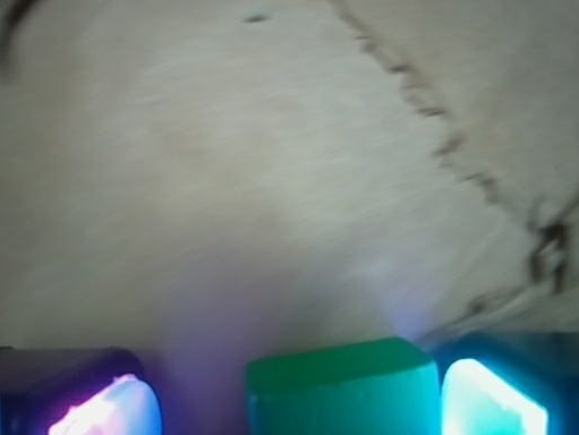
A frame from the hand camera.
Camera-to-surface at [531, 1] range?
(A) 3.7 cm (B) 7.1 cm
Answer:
B
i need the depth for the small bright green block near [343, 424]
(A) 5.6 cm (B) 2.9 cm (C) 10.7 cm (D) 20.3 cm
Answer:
A
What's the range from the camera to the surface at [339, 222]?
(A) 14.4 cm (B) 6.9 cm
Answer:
B
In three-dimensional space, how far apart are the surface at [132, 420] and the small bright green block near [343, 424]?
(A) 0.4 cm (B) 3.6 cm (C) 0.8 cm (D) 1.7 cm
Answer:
B
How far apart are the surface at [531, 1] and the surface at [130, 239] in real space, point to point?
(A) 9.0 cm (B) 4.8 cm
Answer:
A
